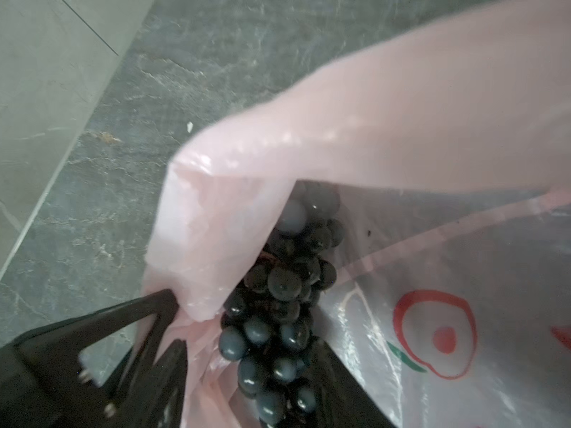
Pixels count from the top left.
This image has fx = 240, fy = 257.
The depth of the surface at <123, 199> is twenty-three centimetres.
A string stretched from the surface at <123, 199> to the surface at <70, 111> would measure twenty-one centimetres.
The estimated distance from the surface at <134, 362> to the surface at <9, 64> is thirty-six centimetres.
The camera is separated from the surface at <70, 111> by thirty-one centimetres.
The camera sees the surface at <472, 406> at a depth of fifteen centimetres.
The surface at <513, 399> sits fifteen centimetres from the camera.
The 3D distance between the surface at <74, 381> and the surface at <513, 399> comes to twenty-three centimetres.
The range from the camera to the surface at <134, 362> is thirteen centimetres.
